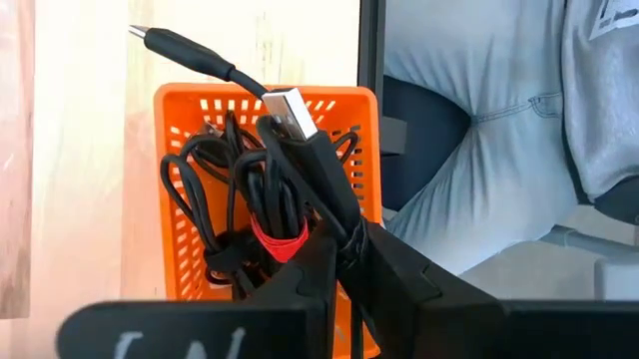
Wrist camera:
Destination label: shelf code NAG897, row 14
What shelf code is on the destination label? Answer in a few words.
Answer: Shelf code NAG897
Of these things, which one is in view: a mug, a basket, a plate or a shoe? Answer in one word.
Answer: Basket
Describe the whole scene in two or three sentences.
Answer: A gripper holds a black lead with a metal USB plug above an orange plastic container of coiled black leads. The container rests on a pale wooden surface. To the right, someone in light blue jeans is sitting down.
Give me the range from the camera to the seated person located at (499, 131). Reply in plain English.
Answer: I'd say 0.474 m.
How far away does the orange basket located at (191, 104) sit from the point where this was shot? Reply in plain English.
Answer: I'd say 0.174 m.
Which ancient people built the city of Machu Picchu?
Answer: The Inca built Machu Picchu in the 15th century.
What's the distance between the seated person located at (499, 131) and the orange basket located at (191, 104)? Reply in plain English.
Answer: Best guess: 0.450 m.
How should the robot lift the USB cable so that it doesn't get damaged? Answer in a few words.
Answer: Gently, without yanking or bending it
